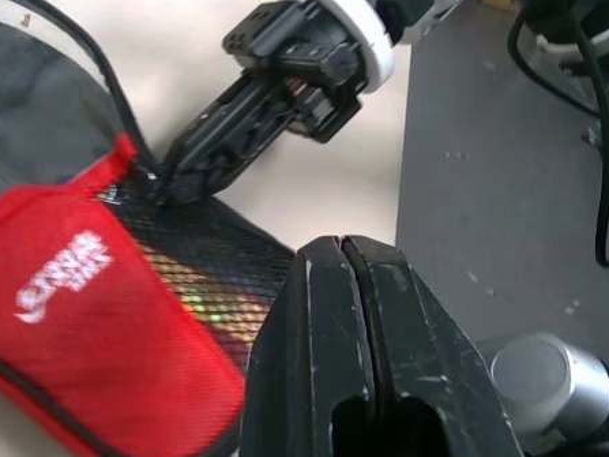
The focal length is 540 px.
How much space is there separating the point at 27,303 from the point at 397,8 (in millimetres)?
198

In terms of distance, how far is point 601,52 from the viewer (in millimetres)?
283

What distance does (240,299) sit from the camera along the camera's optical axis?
23.9 centimetres

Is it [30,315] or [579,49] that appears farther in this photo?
[579,49]

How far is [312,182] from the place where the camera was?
1.006ft

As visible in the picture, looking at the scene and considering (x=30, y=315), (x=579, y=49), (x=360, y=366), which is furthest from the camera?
(x=579, y=49)

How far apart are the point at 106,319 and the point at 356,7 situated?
16.5 cm

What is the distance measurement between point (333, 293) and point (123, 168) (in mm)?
214

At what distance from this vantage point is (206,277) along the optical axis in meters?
0.240

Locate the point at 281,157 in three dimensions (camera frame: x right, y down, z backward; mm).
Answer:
(-13, -41, -311)

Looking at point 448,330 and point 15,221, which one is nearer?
point 448,330

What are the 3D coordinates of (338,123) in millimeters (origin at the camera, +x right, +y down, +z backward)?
(16, -50, -256)

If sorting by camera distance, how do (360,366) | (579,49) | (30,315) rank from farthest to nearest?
(579,49), (30,315), (360,366)

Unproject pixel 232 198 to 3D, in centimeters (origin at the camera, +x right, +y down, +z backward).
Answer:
(-3.7, -1.6, -27.6)

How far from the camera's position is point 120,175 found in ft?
0.848

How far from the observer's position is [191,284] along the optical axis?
0.776 feet

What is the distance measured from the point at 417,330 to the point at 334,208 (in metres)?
0.232

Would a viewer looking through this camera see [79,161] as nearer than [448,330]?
No

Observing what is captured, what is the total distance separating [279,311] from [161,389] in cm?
15.0

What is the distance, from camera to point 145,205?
0.254 m

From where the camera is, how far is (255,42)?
0.729 ft

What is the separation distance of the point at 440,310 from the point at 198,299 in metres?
0.174

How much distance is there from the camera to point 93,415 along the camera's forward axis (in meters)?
0.193
